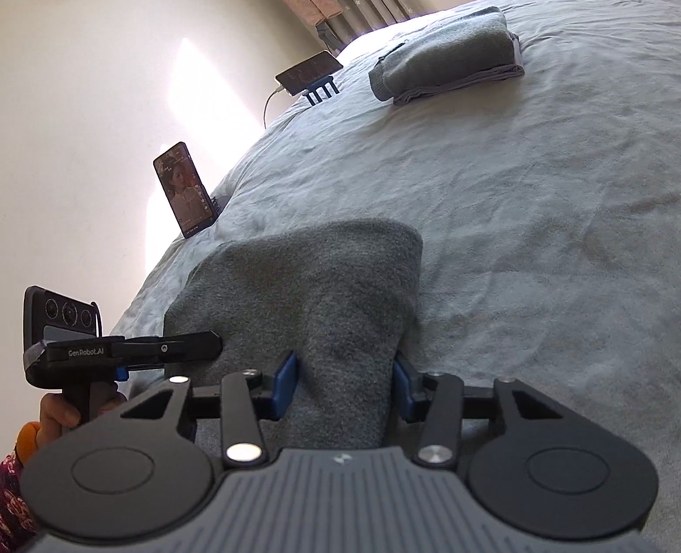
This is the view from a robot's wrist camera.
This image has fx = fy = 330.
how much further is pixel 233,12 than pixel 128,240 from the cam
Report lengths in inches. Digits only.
17.7
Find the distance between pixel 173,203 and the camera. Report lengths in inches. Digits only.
20.6
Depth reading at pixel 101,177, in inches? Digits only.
36.8
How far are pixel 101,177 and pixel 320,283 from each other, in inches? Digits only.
48.6
